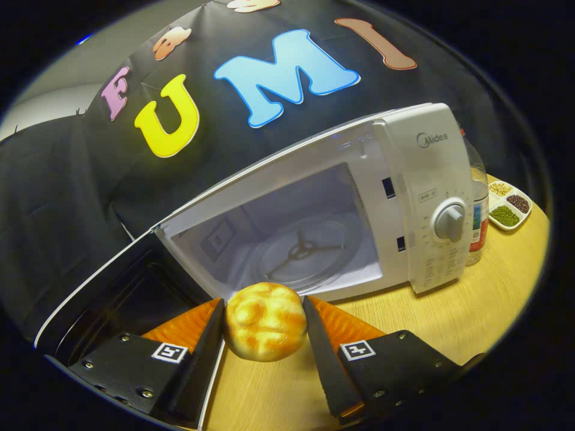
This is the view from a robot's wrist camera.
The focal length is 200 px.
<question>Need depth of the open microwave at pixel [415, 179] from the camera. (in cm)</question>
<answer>13.0 cm or so.</answer>
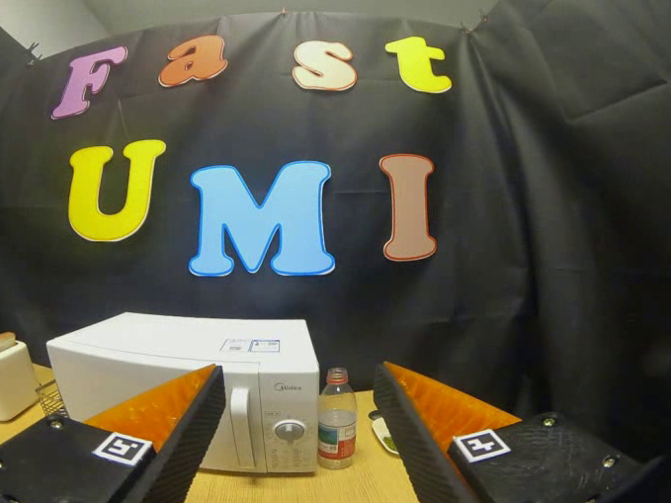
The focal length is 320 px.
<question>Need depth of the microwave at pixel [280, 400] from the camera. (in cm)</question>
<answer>34.7 cm or so.</answer>
